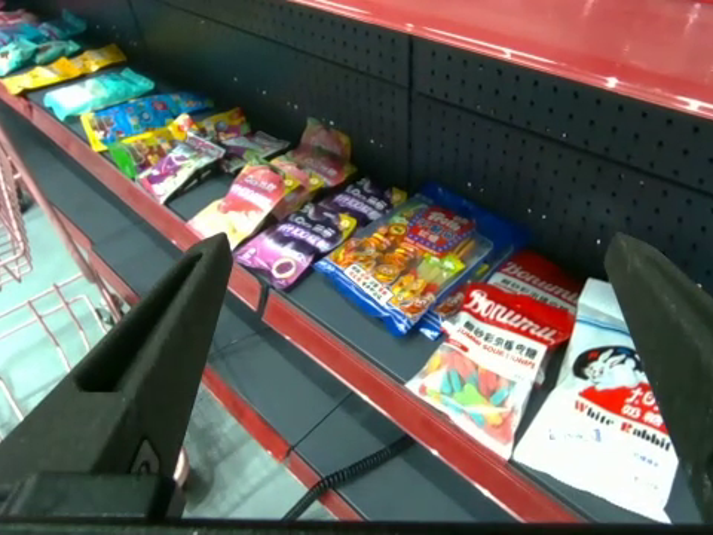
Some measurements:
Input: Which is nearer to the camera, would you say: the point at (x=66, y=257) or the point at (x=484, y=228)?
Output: point at (x=484, y=228)
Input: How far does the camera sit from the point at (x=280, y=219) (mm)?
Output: 747
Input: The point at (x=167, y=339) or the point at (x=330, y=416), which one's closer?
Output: point at (x=167, y=339)
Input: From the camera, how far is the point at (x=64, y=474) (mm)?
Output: 67
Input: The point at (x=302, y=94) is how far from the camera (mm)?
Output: 839
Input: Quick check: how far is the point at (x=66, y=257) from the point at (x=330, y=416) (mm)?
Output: 992
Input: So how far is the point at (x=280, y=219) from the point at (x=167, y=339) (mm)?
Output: 665
